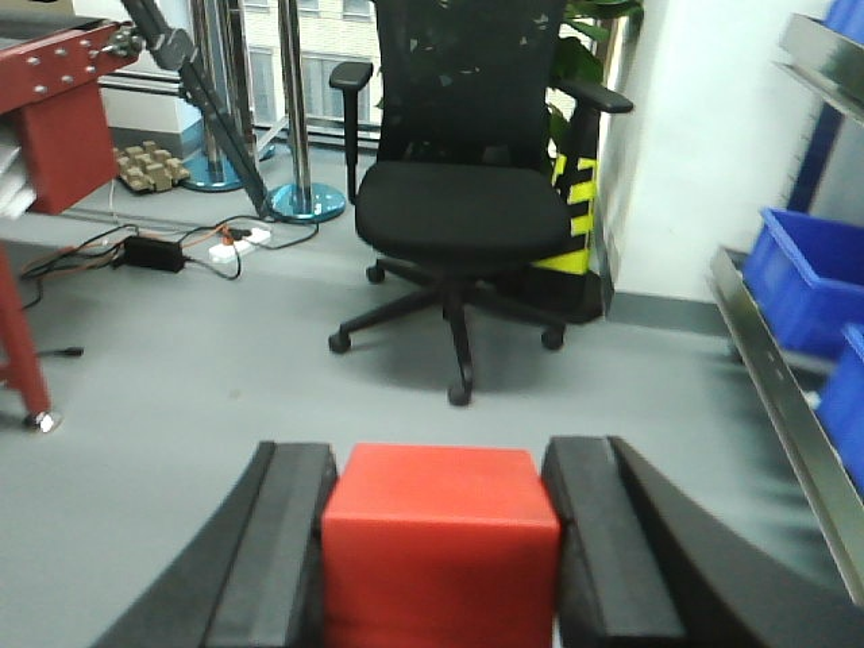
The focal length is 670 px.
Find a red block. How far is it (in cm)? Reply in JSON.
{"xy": [442, 533], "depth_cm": 9.0}
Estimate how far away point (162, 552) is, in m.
1.234
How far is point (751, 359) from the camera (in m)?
1.367
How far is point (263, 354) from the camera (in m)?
1.764
